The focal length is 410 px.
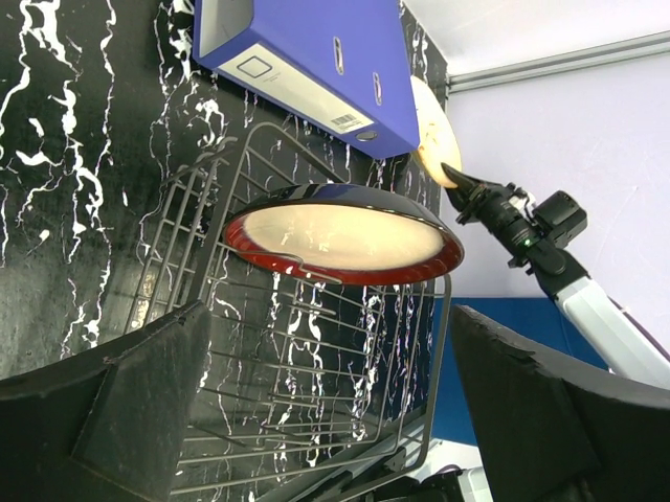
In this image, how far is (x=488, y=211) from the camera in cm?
66.2

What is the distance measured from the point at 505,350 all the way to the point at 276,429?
0.401 meters

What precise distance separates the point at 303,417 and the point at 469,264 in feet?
1.752

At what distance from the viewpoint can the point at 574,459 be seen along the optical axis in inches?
2.83

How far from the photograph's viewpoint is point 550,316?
719mm

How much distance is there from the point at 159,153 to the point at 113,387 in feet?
0.928

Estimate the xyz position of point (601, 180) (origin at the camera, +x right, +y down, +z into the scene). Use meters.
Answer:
(0.497, -0.140, 0.758)

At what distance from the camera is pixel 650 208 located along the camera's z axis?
0.714 metres

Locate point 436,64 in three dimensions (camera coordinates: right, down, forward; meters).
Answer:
(0.195, -0.374, 0.794)

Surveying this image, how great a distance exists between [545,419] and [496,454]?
0.098 feet

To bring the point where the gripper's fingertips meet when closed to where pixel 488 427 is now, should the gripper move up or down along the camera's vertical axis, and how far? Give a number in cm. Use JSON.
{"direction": "down", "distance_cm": 2.8}

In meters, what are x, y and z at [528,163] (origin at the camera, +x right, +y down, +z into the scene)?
(0.393, -0.187, 0.832)

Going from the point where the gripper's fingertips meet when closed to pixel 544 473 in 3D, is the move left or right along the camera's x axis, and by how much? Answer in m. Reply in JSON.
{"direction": "right", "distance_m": 0.044}

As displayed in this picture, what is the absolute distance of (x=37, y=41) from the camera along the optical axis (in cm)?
25.3

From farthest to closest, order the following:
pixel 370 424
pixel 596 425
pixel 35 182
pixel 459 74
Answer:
pixel 459 74, pixel 370 424, pixel 35 182, pixel 596 425

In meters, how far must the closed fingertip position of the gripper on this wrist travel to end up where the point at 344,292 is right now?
0.403

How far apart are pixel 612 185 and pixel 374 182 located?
47.7 centimetres

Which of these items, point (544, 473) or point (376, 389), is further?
point (376, 389)

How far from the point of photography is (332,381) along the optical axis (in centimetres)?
53.6

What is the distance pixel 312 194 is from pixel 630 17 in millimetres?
740

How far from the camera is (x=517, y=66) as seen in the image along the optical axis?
32.98 inches

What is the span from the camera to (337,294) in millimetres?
537

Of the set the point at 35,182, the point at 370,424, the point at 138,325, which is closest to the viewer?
the point at 35,182

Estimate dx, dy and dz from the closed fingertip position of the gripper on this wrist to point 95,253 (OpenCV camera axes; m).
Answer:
(-0.168, -0.020, 0.137)

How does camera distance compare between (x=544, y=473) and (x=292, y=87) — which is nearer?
(x=544, y=473)

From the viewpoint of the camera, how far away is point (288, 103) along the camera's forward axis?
1.356 feet
